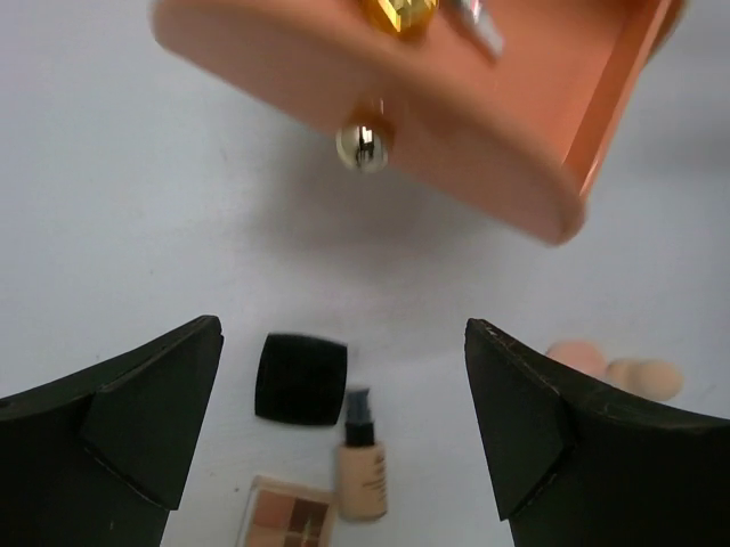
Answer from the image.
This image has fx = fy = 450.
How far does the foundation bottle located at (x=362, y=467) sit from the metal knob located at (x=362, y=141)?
241 mm
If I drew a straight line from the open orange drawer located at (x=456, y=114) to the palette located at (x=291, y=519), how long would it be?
312 mm
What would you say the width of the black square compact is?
66 mm
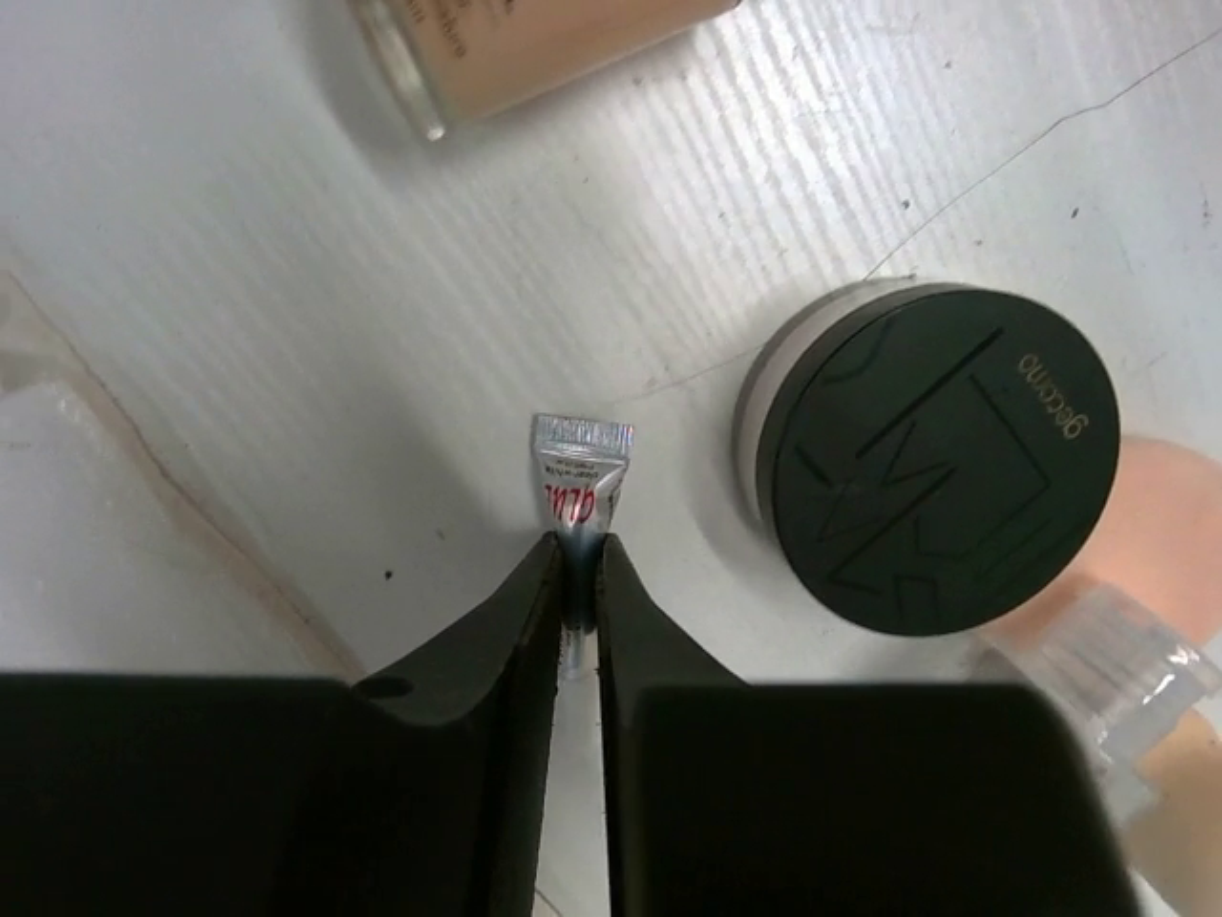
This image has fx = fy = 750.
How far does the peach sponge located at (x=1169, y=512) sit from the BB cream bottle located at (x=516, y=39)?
151 mm
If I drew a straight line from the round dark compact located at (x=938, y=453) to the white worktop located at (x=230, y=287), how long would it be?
124 mm
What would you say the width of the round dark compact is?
61 mm
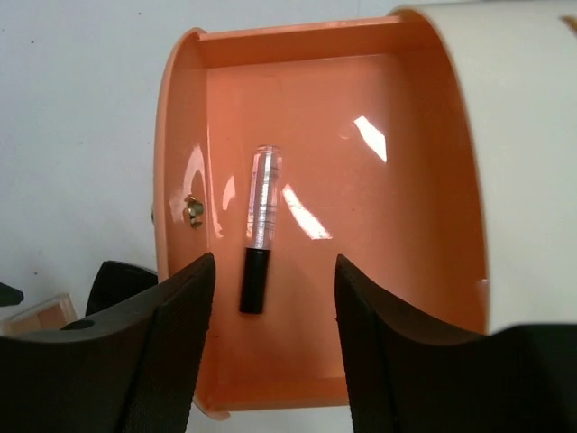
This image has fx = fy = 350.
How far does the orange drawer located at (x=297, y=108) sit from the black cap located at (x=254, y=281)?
100 mm
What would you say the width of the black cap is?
12 mm
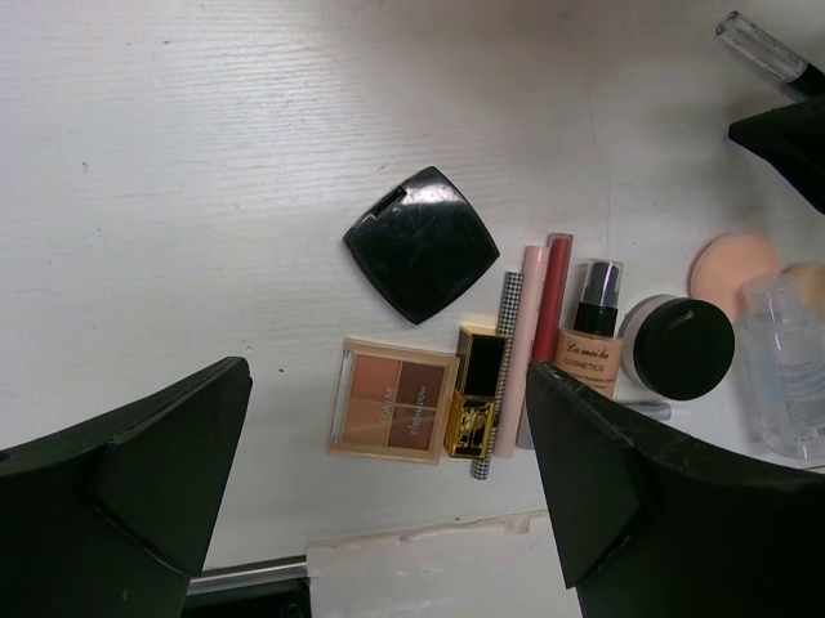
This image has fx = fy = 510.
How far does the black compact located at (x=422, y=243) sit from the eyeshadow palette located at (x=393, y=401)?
93 mm
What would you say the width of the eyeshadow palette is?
67 mm
